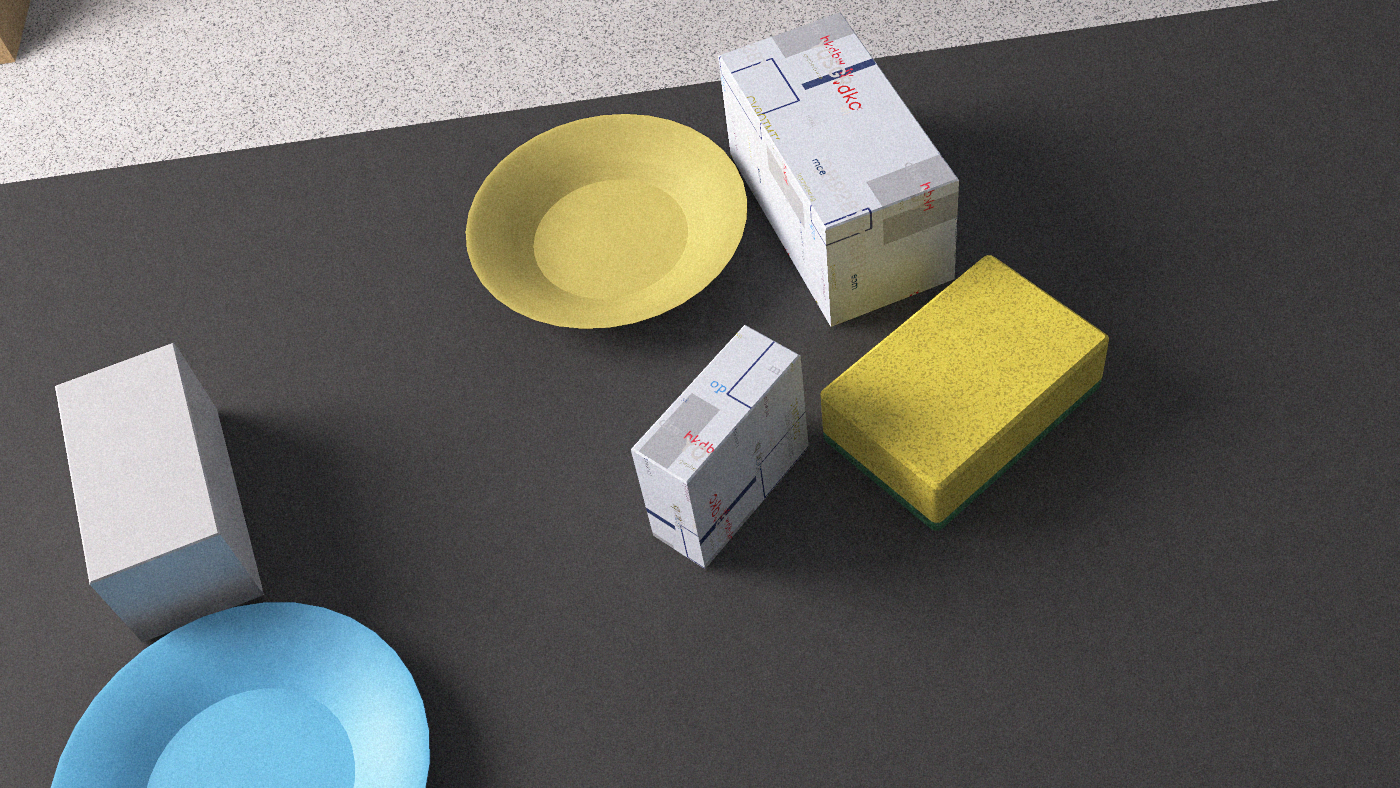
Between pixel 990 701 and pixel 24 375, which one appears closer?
pixel 990 701

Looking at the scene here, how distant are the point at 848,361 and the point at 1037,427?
10.1cm

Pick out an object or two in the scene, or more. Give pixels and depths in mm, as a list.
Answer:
- plate (606, 221): 810 mm

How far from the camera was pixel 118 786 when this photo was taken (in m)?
0.648

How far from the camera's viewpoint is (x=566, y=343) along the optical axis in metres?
0.771

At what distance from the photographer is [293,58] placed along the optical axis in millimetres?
2061

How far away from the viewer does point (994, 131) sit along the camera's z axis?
2.699 feet

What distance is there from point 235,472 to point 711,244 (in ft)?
0.856

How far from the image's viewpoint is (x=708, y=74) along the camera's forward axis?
1.958m

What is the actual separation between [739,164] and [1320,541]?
34.7cm

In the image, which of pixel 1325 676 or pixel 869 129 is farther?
pixel 869 129

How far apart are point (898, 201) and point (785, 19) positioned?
4.458 feet

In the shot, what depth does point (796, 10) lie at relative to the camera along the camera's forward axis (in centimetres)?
201.0

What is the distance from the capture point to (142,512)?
66.9cm

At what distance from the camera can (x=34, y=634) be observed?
0.706 m

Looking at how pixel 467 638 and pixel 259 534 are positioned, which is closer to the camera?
pixel 467 638

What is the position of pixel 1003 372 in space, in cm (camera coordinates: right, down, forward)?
(13.6, -1.0, 68.6)

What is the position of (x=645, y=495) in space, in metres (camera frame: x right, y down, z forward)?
(-0.024, 0.044, 0.669)
